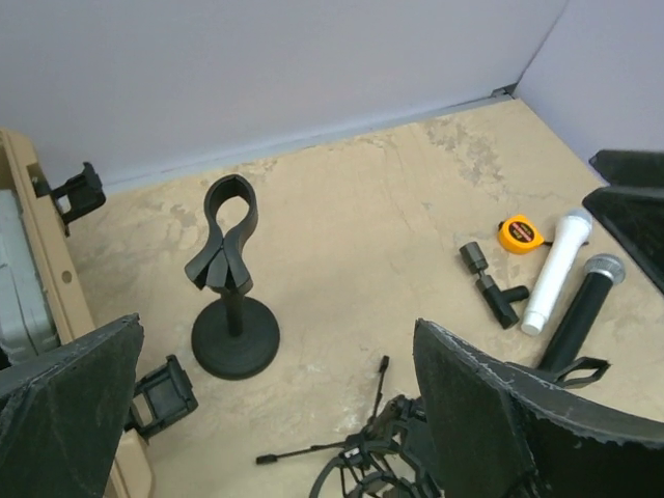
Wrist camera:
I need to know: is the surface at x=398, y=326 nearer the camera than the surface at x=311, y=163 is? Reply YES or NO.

YES

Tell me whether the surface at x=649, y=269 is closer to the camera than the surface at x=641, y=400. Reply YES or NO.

YES

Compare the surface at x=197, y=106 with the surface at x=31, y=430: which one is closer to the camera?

the surface at x=31, y=430

